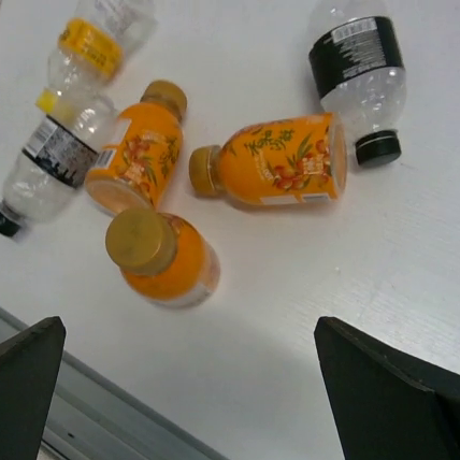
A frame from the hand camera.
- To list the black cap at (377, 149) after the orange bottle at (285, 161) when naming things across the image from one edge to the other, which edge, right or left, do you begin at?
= left
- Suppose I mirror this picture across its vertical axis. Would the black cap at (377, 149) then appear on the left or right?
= left
